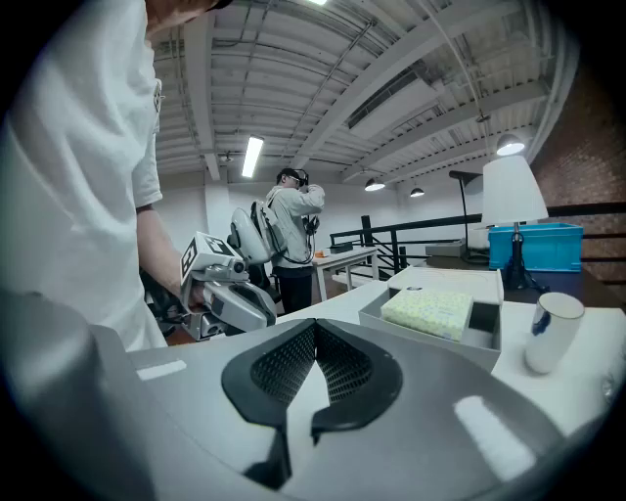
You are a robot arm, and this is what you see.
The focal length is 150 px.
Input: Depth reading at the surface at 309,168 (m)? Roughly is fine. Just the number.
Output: 3.8
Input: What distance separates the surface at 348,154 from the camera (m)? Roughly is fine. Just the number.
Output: 3.3
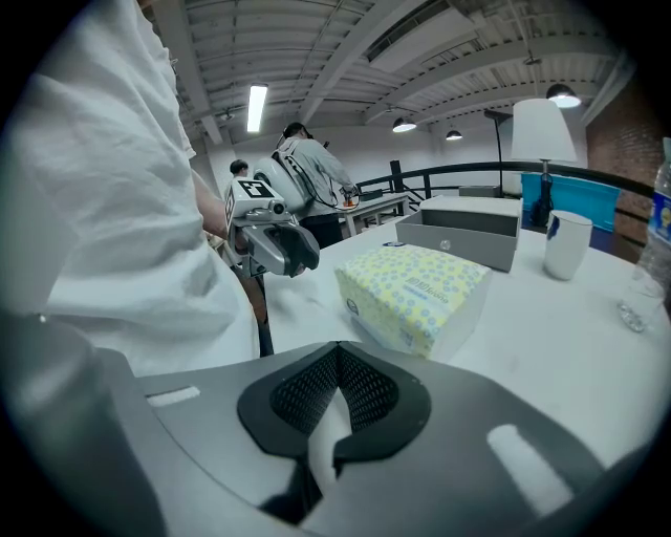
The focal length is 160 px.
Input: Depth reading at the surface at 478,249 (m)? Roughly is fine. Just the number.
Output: 0.2
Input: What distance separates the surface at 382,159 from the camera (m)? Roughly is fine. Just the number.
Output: 3.6
